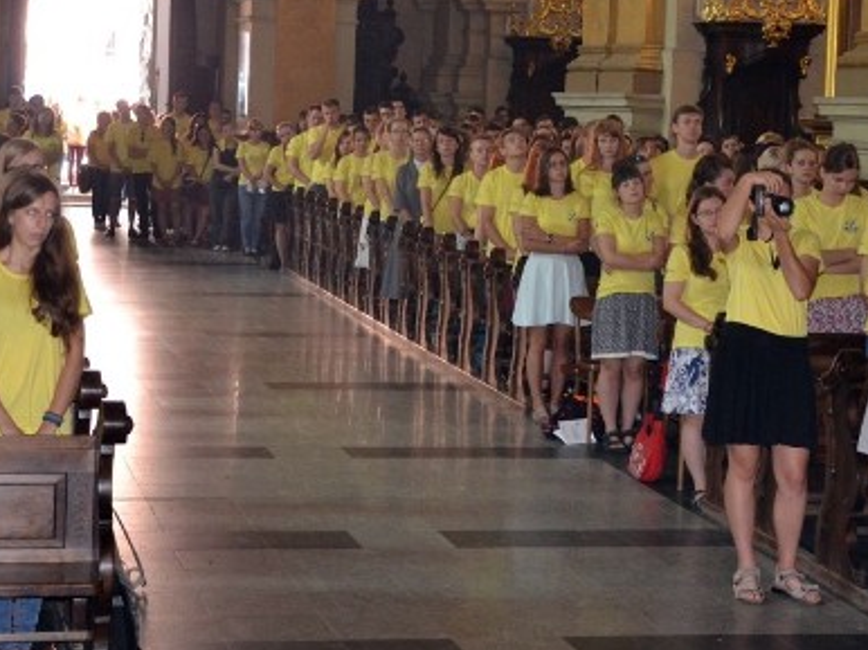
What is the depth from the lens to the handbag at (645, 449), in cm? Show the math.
Edge pixels: (660, 415), (639, 483)
Physical size parallel to the image plane: about 35.9 cm
Size in pixels = sqrt((660 - 639)^2 + (483 - 415)^2) = 71 px
Focal length: about 2250 px
Distance from the camera = focal length * physical size / size in pixels = 2250 * 35.9 / 71 = 1137.7 cm
